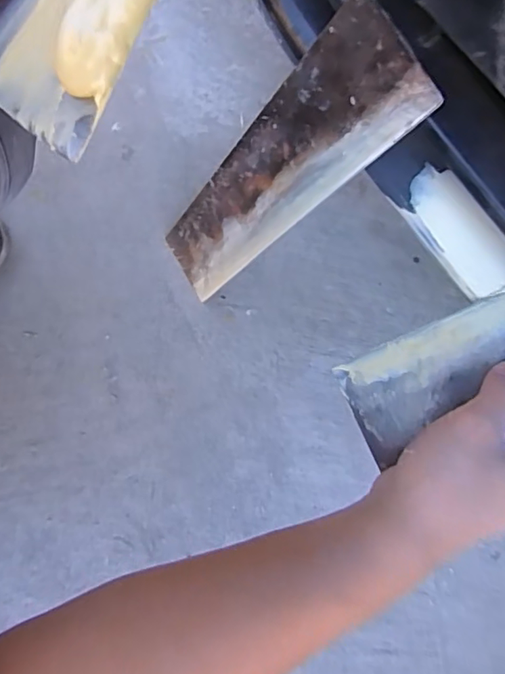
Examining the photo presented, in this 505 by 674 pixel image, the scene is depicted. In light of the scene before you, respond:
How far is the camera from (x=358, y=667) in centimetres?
58.7

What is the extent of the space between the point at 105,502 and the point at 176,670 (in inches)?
12.19

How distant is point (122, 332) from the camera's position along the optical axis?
1.937 feet

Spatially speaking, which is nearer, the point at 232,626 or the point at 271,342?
the point at 232,626

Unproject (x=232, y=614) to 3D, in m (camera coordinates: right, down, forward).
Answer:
(-0.012, 0.141, 0.297)

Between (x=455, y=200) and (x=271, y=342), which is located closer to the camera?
(x=455, y=200)

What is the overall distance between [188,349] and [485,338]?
326 mm

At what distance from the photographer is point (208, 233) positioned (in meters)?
0.532

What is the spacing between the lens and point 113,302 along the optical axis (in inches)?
23.34

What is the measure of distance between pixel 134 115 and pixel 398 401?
473mm

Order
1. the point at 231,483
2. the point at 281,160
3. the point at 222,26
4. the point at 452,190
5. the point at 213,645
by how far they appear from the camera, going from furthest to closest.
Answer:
the point at 222,26 → the point at 231,483 → the point at 281,160 → the point at 452,190 → the point at 213,645

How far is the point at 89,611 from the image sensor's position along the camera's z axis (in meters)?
0.308

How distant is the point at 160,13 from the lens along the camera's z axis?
62.8cm

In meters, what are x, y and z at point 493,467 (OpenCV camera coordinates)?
(0.128, 0.066, 0.306)

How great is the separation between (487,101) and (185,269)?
369mm

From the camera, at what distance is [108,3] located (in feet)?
0.351

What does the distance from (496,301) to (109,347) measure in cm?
39.6

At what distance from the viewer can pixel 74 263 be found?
59.3cm

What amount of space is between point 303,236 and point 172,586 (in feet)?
1.378

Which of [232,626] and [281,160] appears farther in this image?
[281,160]

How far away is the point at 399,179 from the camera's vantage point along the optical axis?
1.220ft

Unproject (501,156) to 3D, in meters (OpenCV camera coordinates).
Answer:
(0.145, -0.108, 0.309)

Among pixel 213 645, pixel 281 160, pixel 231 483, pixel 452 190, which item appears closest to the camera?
pixel 213 645
